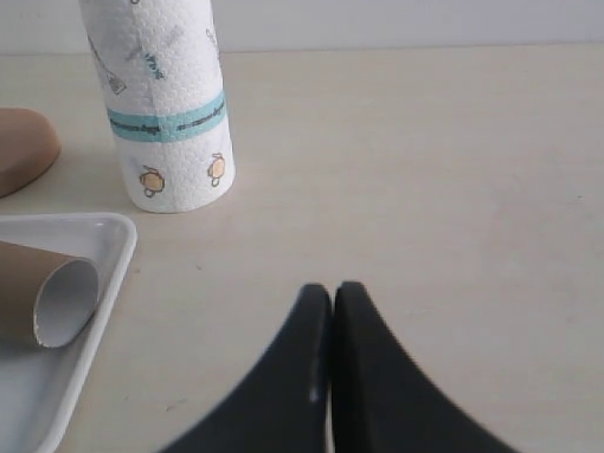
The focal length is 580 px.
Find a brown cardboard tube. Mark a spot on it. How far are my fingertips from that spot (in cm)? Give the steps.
Where the fingertips would meet: pixel (334, 324), depth: about 12.0 cm
Brown cardboard tube: pixel (26, 295), depth: about 30.4 cm
Forward = object depth - fingertip depth = 30.4 - 12.0 = 18.4 cm
Right of the fingertips: about -16.0 cm
Down from the fingertips: about 3.3 cm
Straight-line distance = sqrt(forward^2 + right^2 + down^2) = sqrt(18.4^2 + (-16.0)^2 + 3.3^2) = 24.6 cm
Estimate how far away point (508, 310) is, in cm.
34.7
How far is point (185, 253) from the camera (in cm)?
39.4
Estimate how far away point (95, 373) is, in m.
0.32
